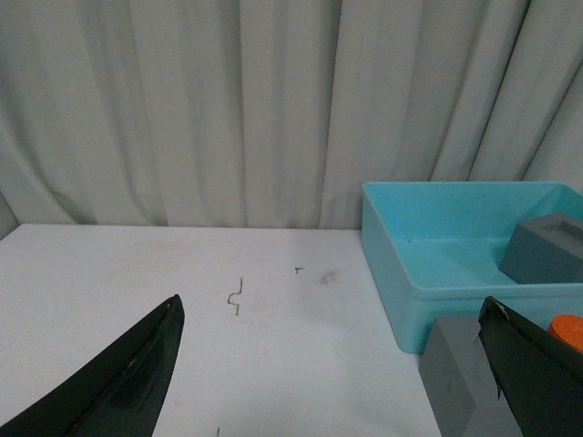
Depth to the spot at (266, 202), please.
57.0cm
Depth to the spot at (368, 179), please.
54.4cm
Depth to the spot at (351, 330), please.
42.1cm
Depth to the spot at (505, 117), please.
49.0cm
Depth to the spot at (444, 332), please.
31.7cm
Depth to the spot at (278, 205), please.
57.7cm
